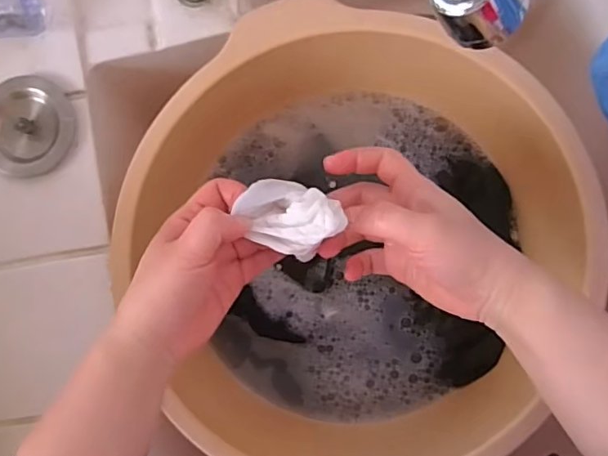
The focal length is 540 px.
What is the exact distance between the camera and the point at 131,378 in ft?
1.055

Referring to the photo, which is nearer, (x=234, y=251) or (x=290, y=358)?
(x=234, y=251)

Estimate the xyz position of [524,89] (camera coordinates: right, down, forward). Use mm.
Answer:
(166, -104, 427)

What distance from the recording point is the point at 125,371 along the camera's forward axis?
1.054ft

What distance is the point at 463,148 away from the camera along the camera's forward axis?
534 millimetres

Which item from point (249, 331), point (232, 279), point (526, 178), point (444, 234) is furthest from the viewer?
point (249, 331)

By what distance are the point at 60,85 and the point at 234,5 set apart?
0.164 metres

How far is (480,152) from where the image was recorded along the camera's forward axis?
20.93 inches

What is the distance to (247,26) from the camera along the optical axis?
440 millimetres

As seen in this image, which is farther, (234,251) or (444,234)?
(234,251)

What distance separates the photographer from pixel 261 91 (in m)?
0.541

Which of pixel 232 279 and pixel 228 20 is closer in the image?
pixel 232 279

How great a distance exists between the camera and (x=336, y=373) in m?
0.533

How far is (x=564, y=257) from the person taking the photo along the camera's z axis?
44.3cm

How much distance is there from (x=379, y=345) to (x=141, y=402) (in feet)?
0.884

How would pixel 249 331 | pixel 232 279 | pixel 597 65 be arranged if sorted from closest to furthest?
pixel 232 279 → pixel 597 65 → pixel 249 331

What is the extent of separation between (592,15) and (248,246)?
345 mm

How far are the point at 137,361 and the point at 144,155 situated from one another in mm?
183

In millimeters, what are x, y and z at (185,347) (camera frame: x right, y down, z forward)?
(-78, 79, 352)

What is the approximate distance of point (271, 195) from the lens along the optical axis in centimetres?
35.5

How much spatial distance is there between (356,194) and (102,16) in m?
0.279

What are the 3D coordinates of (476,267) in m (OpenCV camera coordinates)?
(0.100, 0.023, 0.320)

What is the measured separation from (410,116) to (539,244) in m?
0.168
